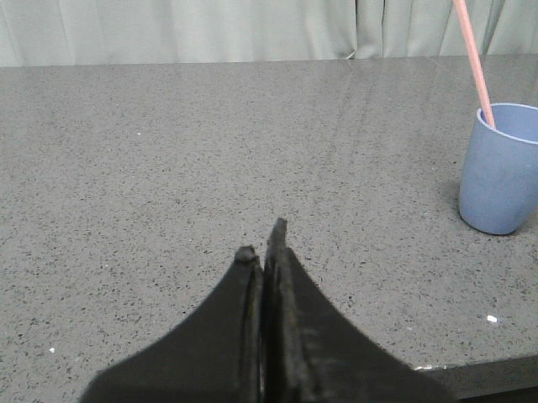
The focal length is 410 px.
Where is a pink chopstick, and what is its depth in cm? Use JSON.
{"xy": [488, 115], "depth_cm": 36.4}
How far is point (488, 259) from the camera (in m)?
0.363
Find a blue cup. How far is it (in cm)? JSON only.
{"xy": [499, 176], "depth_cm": 34.8}
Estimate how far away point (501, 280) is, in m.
0.344
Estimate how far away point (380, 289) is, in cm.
33.3
